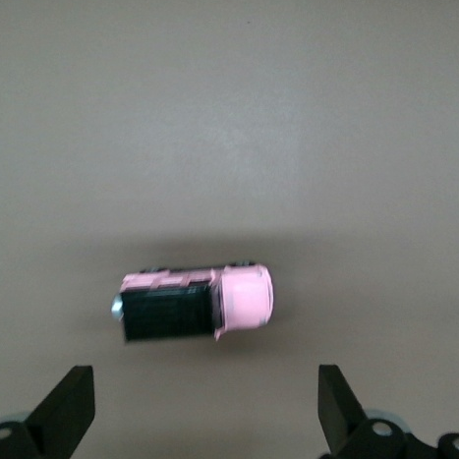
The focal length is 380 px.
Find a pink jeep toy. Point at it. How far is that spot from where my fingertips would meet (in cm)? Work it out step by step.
Where the fingertips would meet: pixel (207, 371), depth ≈ 16.4 cm
Pink jeep toy: pixel (161, 302), depth ≈ 29.4 cm
Ahead = object depth − fingertip depth = 29.4 − 16.4 = 13.0 cm
Right of the fingertips ≈ -4.3 cm
Down from the fingertips ≈ -0.5 cm
Distance = √(ahead² + right² + down²) = √(13.0² + (-4.3)² + (-0.5)²) = 13.7 cm
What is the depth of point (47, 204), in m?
0.33
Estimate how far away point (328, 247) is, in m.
0.34
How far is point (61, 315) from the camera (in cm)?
34.2
